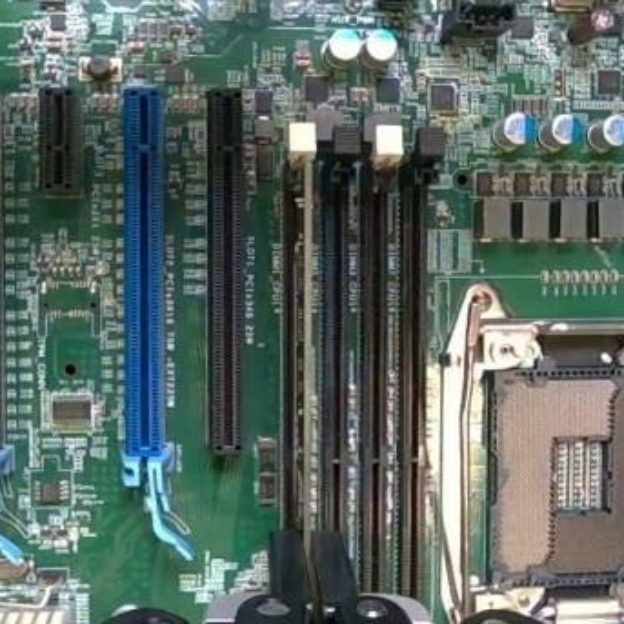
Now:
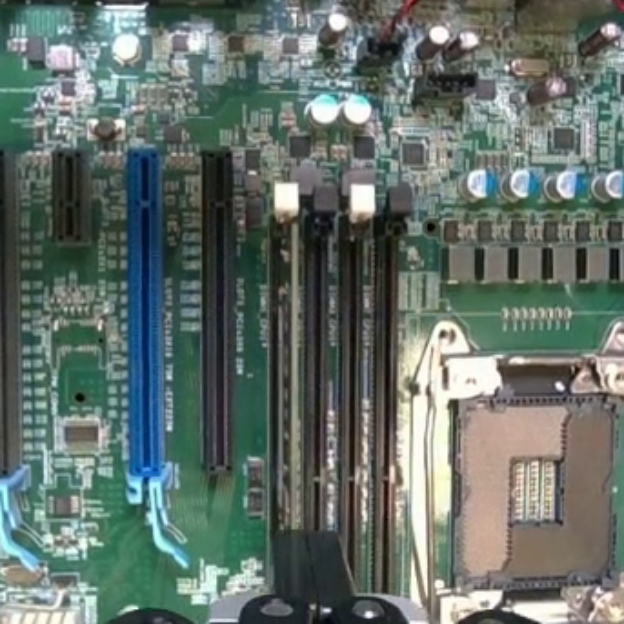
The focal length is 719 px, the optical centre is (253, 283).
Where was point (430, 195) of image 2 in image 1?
[461, 144]
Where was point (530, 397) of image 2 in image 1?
[574, 369]
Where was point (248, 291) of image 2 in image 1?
[259, 251]
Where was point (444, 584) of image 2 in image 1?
[479, 581]
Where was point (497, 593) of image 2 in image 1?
[538, 591]
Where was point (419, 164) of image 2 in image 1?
[449, 110]
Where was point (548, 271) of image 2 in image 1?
[593, 229]
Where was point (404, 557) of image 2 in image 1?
[434, 550]
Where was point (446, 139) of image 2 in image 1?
[479, 82]
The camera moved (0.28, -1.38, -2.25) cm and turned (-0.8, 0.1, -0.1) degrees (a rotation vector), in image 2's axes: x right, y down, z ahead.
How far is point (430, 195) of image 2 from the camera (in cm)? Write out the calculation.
Same point in image 1: (461, 144)
Lens distortion: small
Without the rotation = (461, 144) rotated by (0.8, -0.1, 0.1) degrees = (460, 134)
Parallax in y = 134 - 195 = -61 px
Pixels from centre = 134 - 283 = -149 px
Depth = (focal length * move down - pixels from centre * move ahead) / parallax = (719 * (-1.38) - (-149) * (-2.25)) / (-61) = (-992.22 - 335.25) / (-61) = -1327.47 / (-61) = 21.8 cm
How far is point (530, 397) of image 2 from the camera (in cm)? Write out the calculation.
Same point in image 1: (574, 369)
Lens distortion: small
Without the rotation = (574, 369) rotated by (0.8, -0.1, 0.1) degrees = (572, 359)
Parallax in x = 572 - 530 = 42 px
Pixels from centre = 572 - 253 = 319 px
Depth = (focal length * move right - pixels from centre * move ahead) / parallax = (719 * 0.28 - 319 * (-2.25)) / 42 = (201.32 - (-717.75)) / 42 = 919.07 / 42 = 21.9 cm
